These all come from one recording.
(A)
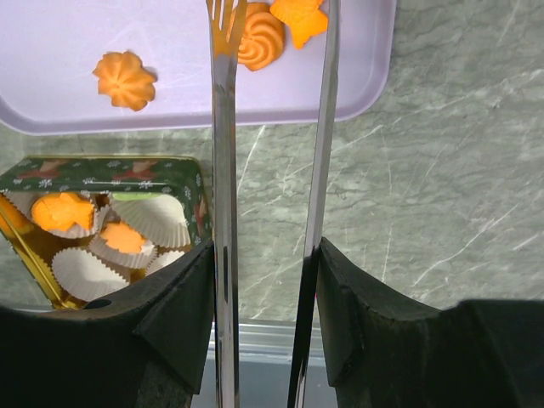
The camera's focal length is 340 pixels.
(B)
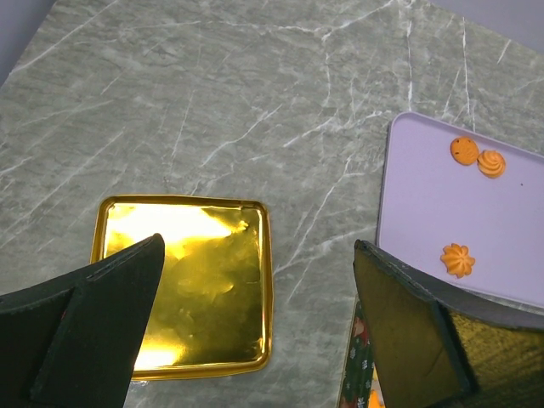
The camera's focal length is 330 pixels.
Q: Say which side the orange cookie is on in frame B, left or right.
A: right
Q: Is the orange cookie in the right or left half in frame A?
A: left
